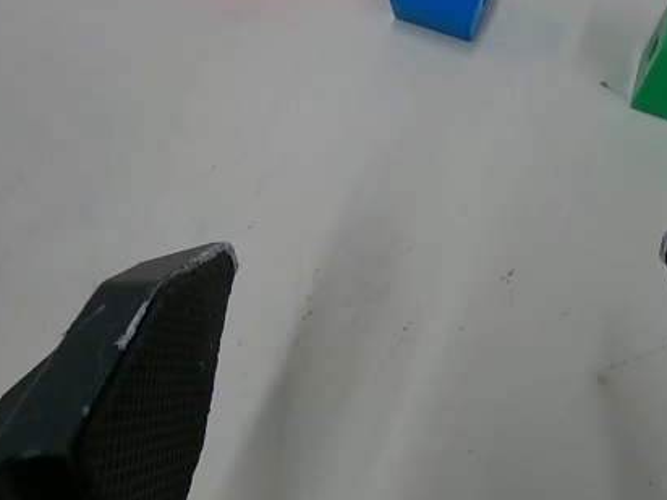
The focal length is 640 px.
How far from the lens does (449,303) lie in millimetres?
161

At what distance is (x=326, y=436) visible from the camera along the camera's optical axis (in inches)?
5.64

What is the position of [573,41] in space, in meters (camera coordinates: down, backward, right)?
(-0.074, -0.214, 0.085)

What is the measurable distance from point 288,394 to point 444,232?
6.0cm

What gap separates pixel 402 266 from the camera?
0.166m

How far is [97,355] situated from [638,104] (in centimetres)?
18.8

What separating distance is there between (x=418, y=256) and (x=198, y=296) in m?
0.089

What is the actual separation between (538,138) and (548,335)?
6.7cm

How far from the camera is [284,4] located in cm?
21.8

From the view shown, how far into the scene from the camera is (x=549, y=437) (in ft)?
0.466

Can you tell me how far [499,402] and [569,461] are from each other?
0.020m

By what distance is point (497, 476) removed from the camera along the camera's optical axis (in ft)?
0.454

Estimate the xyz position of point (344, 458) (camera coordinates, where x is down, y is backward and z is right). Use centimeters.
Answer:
(4.5, -14.1, 0.3)

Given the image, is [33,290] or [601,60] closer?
[33,290]

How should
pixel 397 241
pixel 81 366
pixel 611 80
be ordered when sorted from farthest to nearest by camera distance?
1. pixel 611 80
2. pixel 397 241
3. pixel 81 366

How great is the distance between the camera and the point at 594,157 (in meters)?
0.187

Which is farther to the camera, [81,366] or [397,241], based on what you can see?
[397,241]

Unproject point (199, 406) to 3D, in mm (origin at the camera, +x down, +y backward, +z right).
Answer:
(22, -91, -18)

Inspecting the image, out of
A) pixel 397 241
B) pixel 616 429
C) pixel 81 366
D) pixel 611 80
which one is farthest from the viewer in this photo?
pixel 611 80

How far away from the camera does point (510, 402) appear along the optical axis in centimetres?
14.7

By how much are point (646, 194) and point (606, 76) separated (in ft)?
0.164

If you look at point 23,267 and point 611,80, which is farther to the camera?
point 611,80

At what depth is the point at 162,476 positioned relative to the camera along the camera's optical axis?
7.7cm
